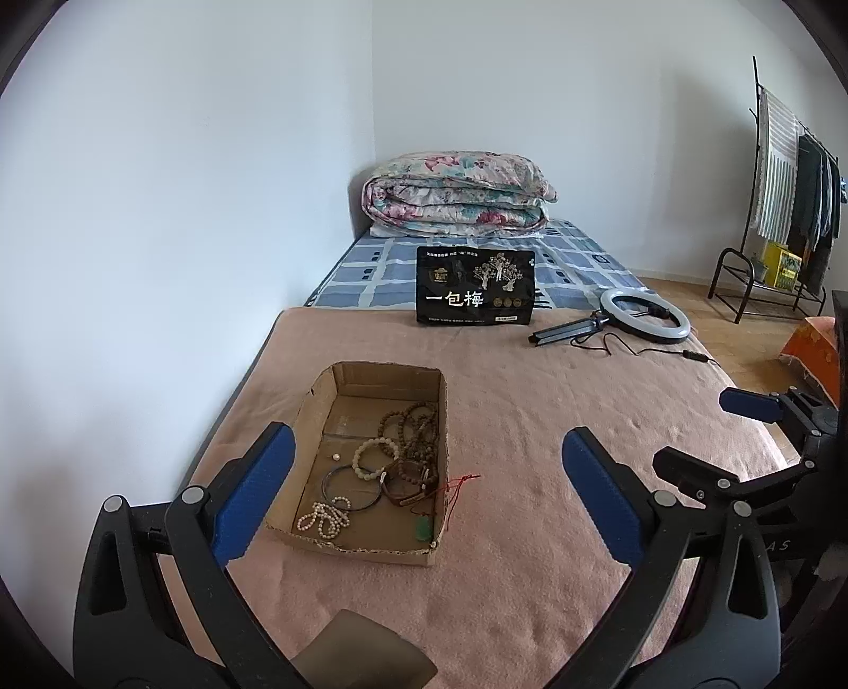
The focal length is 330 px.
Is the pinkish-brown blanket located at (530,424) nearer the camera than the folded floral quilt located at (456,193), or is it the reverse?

The pinkish-brown blanket.

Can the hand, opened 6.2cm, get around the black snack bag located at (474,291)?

No.

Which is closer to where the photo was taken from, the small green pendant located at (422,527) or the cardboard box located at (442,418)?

The small green pendant.

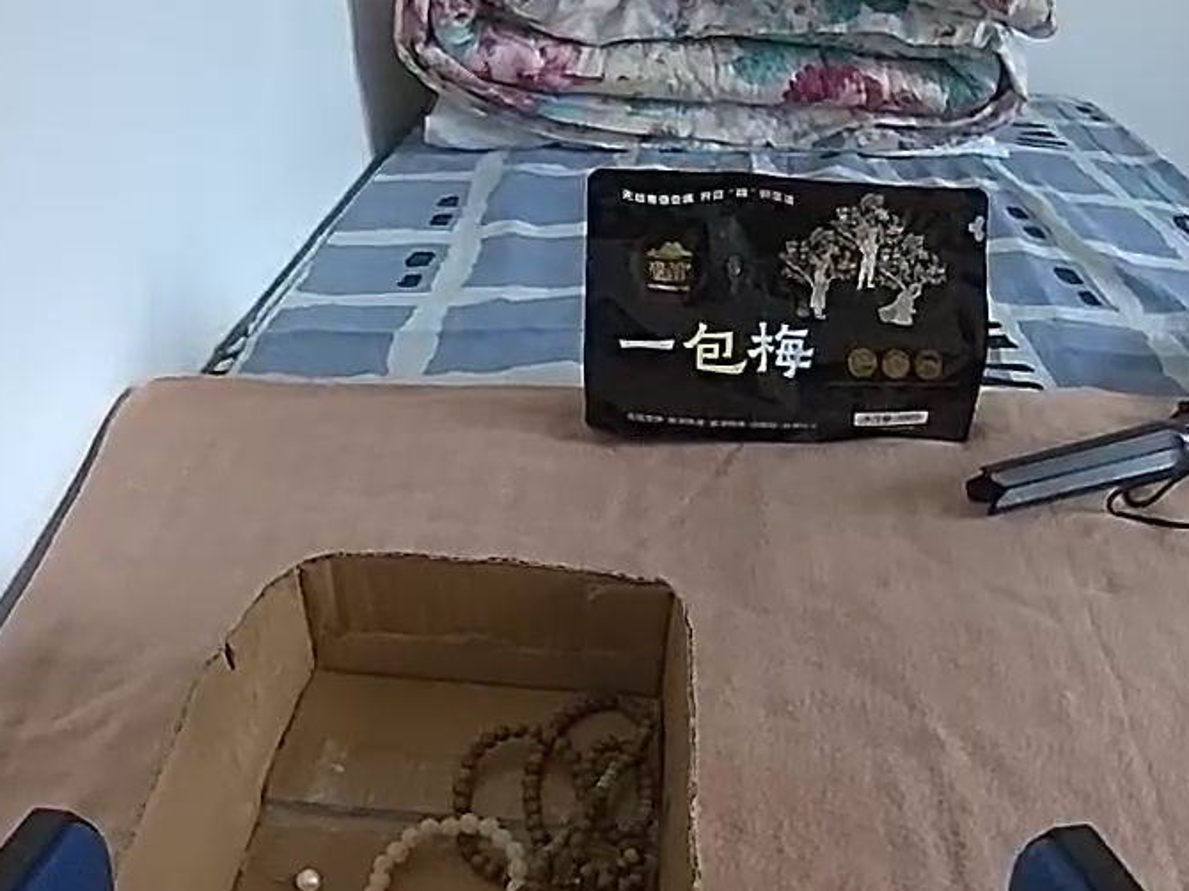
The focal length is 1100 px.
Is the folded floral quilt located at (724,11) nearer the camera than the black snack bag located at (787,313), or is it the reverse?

The black snack bag.

